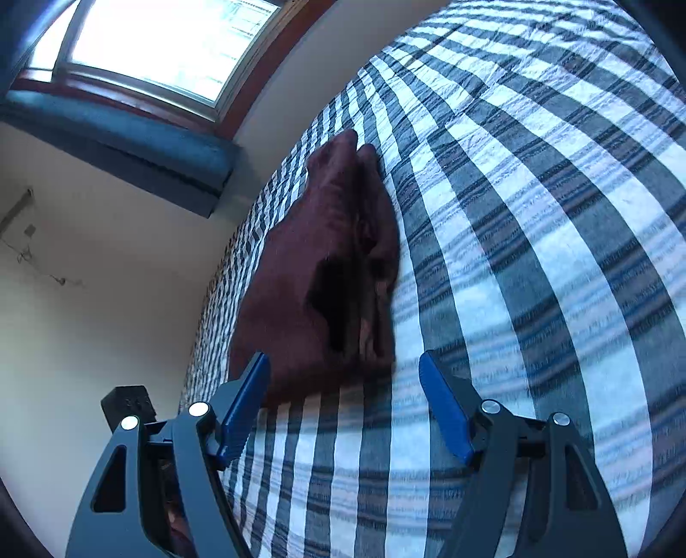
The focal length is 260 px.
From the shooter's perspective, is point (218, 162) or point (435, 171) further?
point (218, 162)

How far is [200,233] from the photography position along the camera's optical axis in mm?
1058

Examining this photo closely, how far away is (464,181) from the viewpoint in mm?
139

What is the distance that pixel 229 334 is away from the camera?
0.502 m

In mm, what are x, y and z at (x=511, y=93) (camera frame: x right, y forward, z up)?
(119, 120, 139)

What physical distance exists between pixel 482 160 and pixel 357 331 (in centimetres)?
12.8

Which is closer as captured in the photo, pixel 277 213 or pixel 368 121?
pixel 368 121

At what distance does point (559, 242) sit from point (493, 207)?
0.144ft

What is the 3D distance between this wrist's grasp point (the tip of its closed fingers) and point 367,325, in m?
0.022

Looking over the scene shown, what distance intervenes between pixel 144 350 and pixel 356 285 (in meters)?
1.306

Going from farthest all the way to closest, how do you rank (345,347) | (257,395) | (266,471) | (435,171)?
(266,471) → (435,171) → (345,347) → (257,395)

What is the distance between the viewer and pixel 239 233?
847mm

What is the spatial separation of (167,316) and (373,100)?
132.1 centimetres

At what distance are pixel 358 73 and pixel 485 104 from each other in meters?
0.507

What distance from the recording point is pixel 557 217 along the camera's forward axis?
8.3cm

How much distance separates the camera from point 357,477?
0.115 metres

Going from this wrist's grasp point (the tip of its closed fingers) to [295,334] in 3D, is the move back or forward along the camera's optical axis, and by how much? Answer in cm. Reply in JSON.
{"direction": "forward", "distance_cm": 4.5}

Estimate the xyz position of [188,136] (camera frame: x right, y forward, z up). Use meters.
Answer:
(-0.545, 0.675, 0.525)

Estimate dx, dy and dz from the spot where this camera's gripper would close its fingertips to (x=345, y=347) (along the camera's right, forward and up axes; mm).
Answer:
(-1, 9, 5)

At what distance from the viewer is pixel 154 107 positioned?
1.977 feet

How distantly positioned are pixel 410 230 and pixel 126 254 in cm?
153.7

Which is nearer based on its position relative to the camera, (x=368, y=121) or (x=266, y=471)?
(x=266, y=471)

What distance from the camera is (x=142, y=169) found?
2.157 ft

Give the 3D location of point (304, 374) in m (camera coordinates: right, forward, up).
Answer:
(-0.026, 0.160, -0.055)

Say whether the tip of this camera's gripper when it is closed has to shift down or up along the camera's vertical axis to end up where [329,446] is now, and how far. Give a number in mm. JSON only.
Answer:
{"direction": "down", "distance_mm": 64}

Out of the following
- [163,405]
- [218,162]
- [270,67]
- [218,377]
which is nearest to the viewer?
[218,377]

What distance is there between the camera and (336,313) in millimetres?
146
